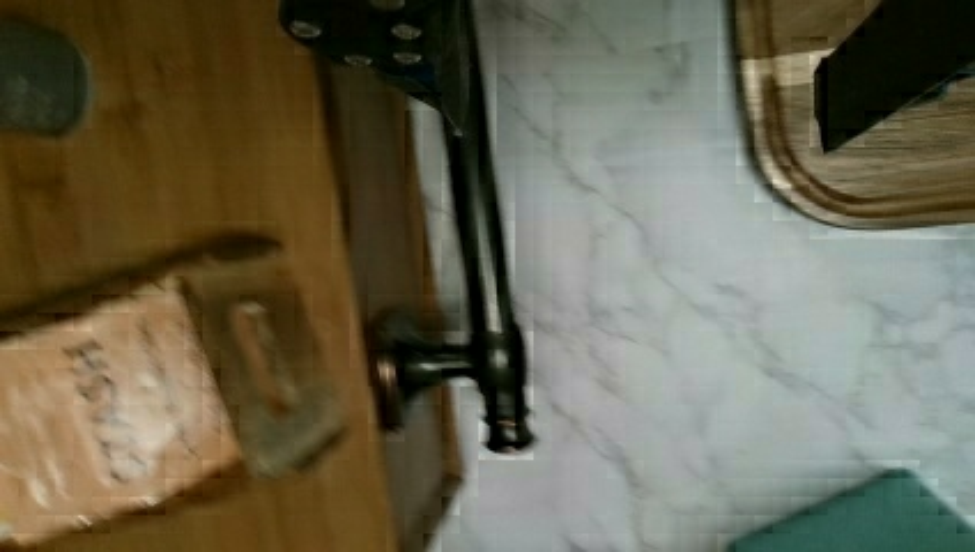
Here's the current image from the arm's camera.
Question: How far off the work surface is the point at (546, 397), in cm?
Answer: 0.0

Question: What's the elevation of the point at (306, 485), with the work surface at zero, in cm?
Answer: 12.8

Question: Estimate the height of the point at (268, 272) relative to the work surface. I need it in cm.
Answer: 14.6

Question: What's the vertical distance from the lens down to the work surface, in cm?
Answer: 38.7

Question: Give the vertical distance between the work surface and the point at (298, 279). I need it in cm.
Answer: 12.9

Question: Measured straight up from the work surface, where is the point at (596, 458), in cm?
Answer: 0.0

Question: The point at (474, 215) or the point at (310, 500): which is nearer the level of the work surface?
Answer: point at (474, 215)

